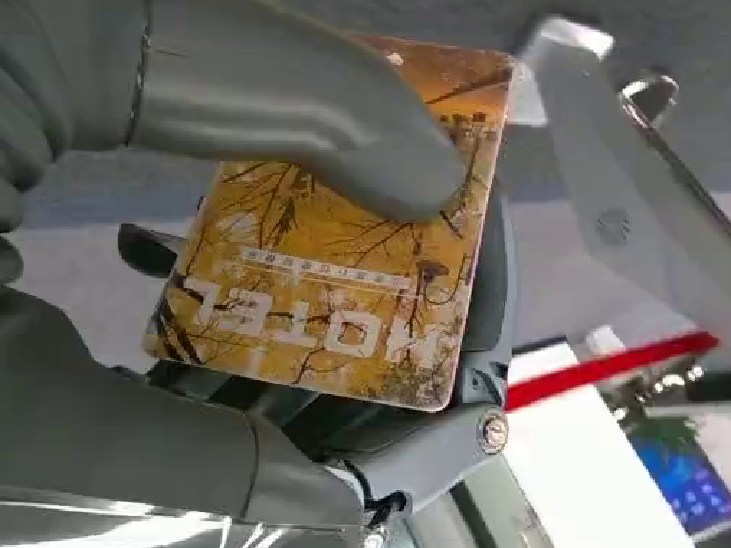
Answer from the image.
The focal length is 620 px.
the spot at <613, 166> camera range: 136.6 centimetres.
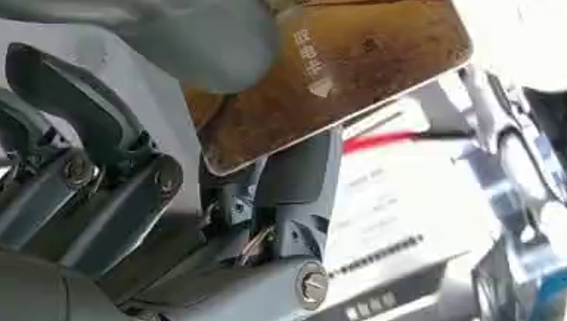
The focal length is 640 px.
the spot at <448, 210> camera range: 761.9 centimetres.
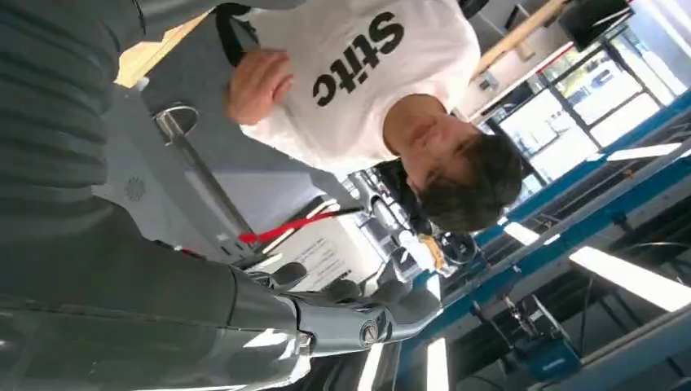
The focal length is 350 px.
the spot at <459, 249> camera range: 215.4 centimetres.
